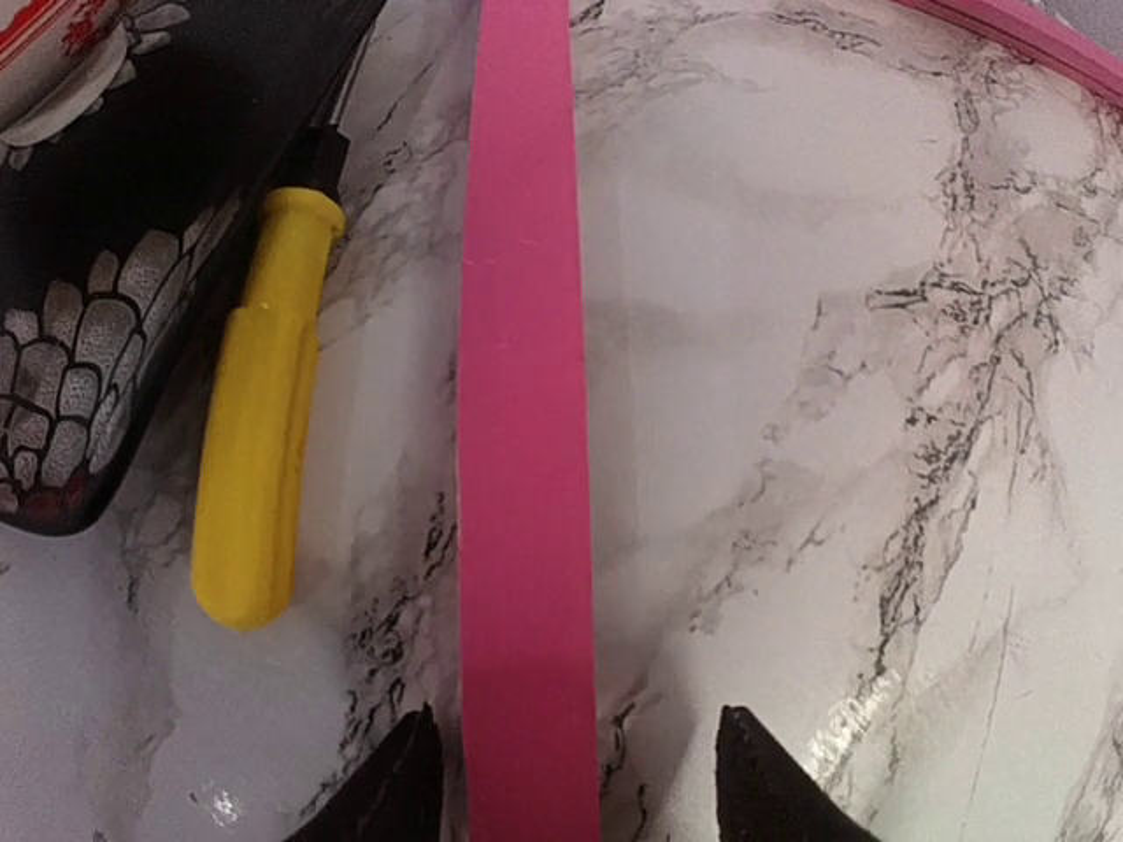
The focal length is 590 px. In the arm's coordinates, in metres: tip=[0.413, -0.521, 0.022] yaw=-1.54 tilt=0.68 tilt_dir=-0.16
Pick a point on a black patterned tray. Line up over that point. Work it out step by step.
Black patterned tray: pixel (106, 264)
Spot straight below the gripper: (578, 741)
Gap right in the image ~ -0.102 m
Gap up in the image ~ 0.091 m
Image right, in the arm's axes = (cos(yaw), sin(yaw)) = (cos(-1.54), sin(-1.54)) = (0.031, -1.000)
Image up, in the arm's axes = (-sin(yaw), cos(yaw)) = (1.000, 0.031)
Move = gap right * image right + gap up * image up = -0.102 * (0.031, -1.000) + 0.091 * (1.000, 0.031) = (0.088, 0.105) m
Goal = tip + move = (0.413, -0.521) + (0.088, 0.105) = (0.501, -0.416) m
Length of the move = sqrt(0.088**2 + 0.105**2) = 0.137 m
Lined up before the move (within 0.02 m)? 0.137 >= 0.02, so no
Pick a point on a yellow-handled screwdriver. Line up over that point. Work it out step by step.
Yellow-handled screwdriver: pixel (255, 439)
Spot straight below the gripper: (578, 741)
Gap right in the image ~ -0.054 m
Gap up in the image ~ 0.051 m
Image right, in the arm's axes = (cos(yaw), sin(yaw)) = (cos(-1.54), sin(-1.54)) = (0.031, -1.000)
Image up, in the arm's axes = (-sin(yaw), cos(yaw)) = (1.000, 0.031)
Move = gap right * image right + gap up * image up = -0.054 * (0.031, -1.000) + 0.051 * (1.000, 0.031) = (0.049, 0.056) m
Goal = tip + move = (0.413, -0.521) + (0.049, 0.056) = (0.462, -0.465) m
Length of the move = sqrt(0.049**2 + 0.056**2) = 0.074 m
Lined up before the move (within 0.02 m)? 0.074 >= 0.02, so no
